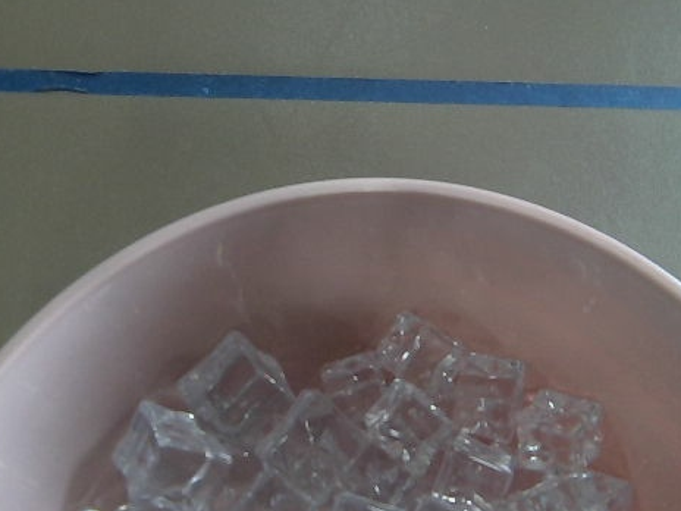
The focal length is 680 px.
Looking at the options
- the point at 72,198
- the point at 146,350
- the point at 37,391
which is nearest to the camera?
the point at 37,391

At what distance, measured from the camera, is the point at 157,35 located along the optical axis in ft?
0.889

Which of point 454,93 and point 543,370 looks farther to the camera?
point 454,93

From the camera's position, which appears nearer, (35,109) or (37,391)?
(37,391)

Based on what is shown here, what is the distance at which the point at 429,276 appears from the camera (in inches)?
7.24

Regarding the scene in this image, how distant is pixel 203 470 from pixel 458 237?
0.095 meters

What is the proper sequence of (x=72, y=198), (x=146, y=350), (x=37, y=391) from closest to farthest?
(x=37, y=391) < (x=146, y=350) < (x=72, y=198)

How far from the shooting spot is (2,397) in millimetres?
142

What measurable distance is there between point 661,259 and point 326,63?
149 mm

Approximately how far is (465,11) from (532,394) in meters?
0.163

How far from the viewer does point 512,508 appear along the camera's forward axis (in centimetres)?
18.8

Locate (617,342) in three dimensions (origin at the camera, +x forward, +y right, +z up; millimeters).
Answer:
(172, 70, -22)

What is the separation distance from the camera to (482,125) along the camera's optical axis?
26.7 centimetres

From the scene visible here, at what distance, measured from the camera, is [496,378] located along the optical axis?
20.2 cm

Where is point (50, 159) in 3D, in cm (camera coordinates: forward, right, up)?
(25.5, -10.9, 3.6)

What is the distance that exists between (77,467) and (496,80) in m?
0.206

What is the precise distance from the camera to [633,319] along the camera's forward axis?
16.4 cm

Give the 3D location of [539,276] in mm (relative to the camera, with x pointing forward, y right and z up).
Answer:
(171, 50, -5)

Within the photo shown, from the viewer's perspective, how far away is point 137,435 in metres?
0.190

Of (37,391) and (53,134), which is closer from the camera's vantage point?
(37,391)

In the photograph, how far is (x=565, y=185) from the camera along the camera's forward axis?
26.2 centimetres

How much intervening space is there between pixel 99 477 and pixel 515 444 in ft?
0.389

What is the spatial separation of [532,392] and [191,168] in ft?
0.479
